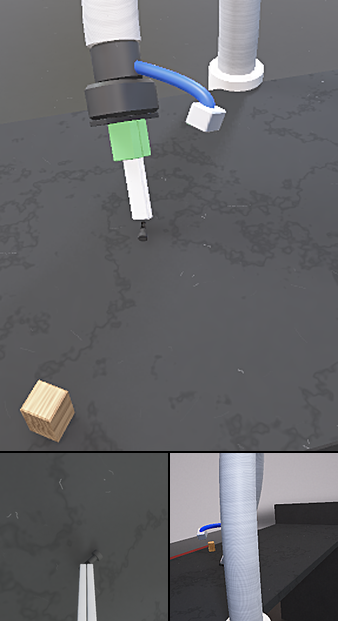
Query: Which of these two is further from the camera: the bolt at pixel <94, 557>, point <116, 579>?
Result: point <116, 579>
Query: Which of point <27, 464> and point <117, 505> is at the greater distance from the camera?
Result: point <117, 505>
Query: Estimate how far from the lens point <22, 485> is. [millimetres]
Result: 117
